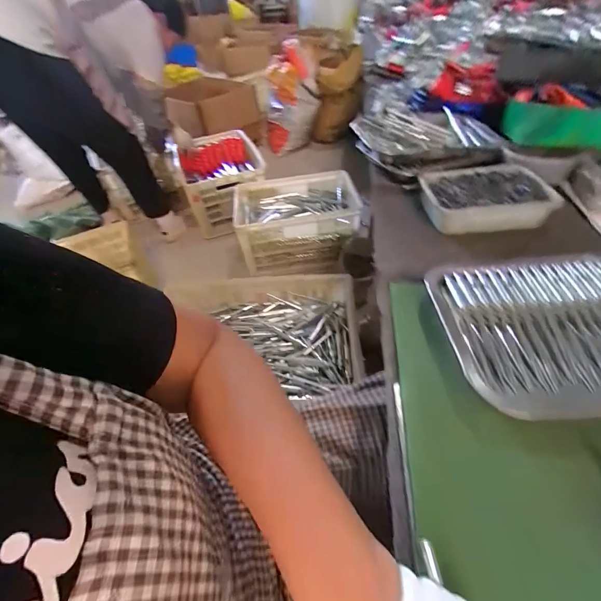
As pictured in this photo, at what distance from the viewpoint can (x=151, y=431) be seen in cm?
18.0

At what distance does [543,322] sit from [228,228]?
1.34 m

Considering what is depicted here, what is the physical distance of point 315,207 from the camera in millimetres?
1279

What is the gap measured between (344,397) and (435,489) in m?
0.18

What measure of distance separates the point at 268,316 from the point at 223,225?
78.3 cm

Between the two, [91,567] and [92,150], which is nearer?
[91,567]

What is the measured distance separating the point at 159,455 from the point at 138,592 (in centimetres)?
5.6

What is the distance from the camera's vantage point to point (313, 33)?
6.008 ft

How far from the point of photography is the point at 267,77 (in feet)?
5.58

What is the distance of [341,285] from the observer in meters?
0.82

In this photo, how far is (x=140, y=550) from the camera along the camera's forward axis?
13.9cm

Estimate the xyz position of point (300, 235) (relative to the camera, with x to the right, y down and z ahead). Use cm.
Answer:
(0.1, -24.1, 115.5)

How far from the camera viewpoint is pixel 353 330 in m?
0.95

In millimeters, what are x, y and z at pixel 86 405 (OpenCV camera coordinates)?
(-104, 51, 151)

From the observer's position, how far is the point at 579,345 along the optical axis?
319 millimetres

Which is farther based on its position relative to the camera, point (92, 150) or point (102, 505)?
point (92, 150)

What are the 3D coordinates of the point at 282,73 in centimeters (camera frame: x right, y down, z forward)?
(-9.1, -115.1, 157.2)

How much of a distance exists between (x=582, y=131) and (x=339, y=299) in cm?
57.0

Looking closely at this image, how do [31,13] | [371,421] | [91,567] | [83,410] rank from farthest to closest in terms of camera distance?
[31,13], [371,421], [83,410], [91,567]

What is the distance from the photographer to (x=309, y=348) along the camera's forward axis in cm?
75.8

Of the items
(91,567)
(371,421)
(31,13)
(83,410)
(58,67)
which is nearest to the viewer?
(91,567)

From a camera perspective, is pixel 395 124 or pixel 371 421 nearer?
pixel 371 421

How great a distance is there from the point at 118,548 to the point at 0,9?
1.11 meters
